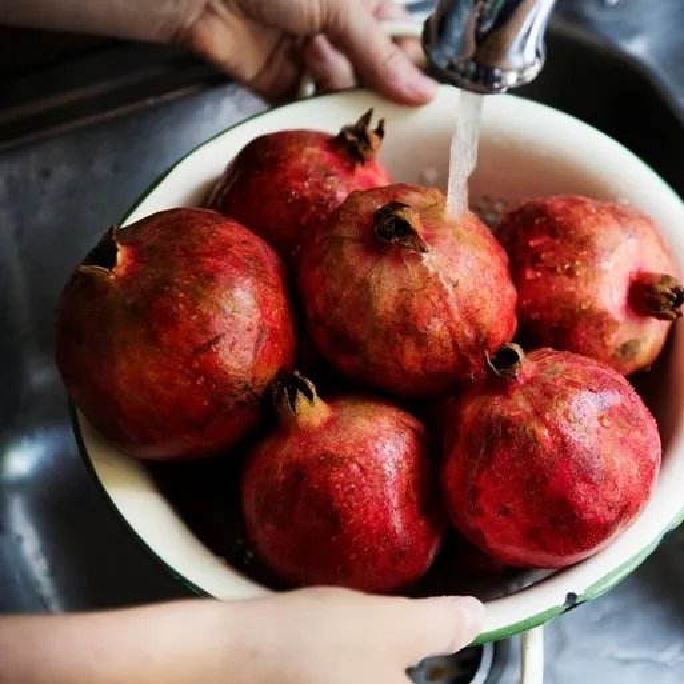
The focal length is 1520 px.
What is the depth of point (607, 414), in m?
0.56
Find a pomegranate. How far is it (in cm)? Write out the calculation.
Pixel: (174, 334)
Opposite edges: (126, 451), (224, 216)
Span in pixels = √((224 - 126)² + (451 - 216)²) = 255 px
True span ≈ 9.5 cm
Depth = focal length × true span / span in pixels = 1520 × 9.5 / 255 = 56.6 cm
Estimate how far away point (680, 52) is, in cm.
80.9
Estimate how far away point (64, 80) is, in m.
0.77
